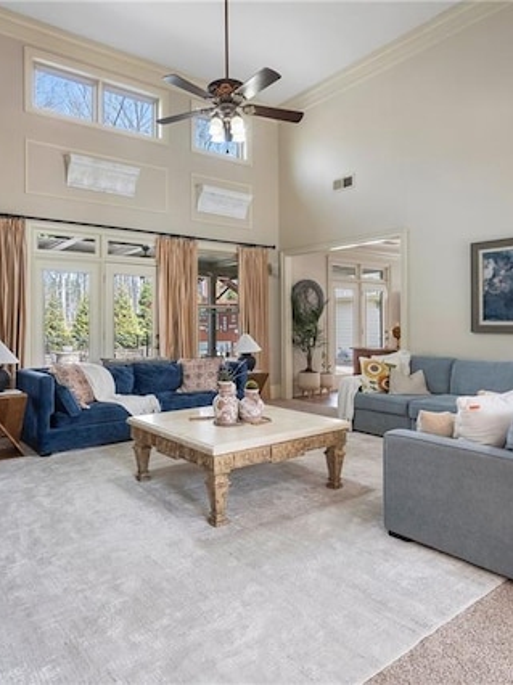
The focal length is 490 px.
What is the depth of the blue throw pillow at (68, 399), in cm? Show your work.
Edges: (55, 381), (79, 414)
Actual span ≈ 38.4 cm
Span in pixels = √((79 - 55)² + (414 - 381)²) = 41 px
Depth = focal length · actual span / span in pixels = 490 · 38.4 / 41 = 458.9 cm
